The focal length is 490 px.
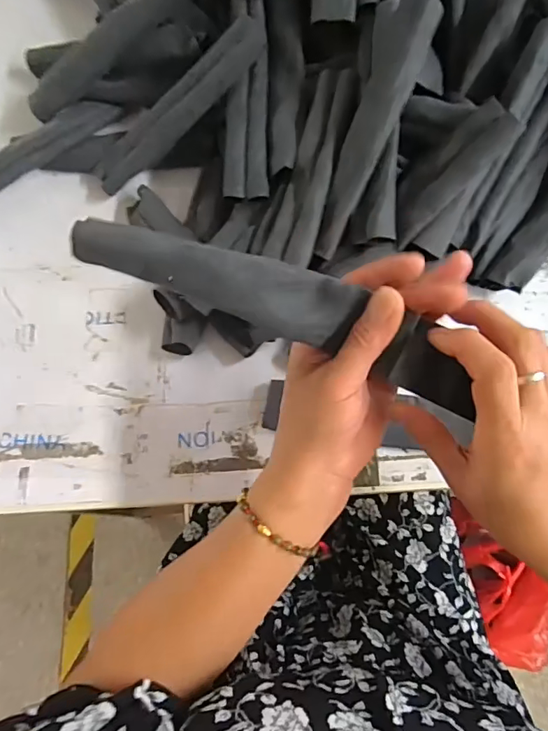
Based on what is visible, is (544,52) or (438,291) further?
(544,52)

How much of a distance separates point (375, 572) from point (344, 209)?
0.37 m

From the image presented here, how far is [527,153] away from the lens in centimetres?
38.8

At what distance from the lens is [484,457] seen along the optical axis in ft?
0.79

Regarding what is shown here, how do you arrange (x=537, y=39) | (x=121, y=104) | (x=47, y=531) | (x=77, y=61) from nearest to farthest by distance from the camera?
(x=537, y=39)
(x=77, y=61)
(x=121, y=104)
(x=47, y=531)

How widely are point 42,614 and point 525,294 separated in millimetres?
1152

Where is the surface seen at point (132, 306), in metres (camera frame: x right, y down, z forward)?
(-0.123, -0.051, 0.439)

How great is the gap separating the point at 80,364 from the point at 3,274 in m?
0.12

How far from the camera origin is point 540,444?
0.23 meters

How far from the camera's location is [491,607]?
2.527 feet

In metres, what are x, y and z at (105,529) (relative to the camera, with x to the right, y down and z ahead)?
(-0.383, 0.378, 1.122)

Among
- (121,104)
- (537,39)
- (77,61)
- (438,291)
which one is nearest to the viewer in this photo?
(438,291)

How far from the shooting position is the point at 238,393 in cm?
40.6

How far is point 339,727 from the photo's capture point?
25.3cm

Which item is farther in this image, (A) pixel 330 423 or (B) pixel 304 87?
(B) pixel 304 87

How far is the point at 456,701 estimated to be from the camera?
0.28 meters

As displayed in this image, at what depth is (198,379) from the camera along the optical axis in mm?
413

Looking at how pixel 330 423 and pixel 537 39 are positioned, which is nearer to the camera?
pixel 330 423

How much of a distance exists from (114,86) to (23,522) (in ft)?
3.29

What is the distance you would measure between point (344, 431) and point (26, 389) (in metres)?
0.28

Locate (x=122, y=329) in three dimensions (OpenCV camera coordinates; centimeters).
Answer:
(-13.0, -3.0, 43.3)

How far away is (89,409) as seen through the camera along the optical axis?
408 mm

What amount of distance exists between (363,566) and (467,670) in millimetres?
136
